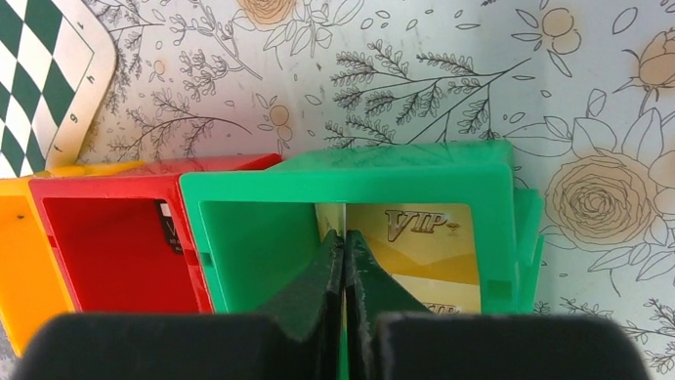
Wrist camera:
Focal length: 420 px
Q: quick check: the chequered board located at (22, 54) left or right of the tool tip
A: left
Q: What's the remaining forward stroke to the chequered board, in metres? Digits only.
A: 0.206
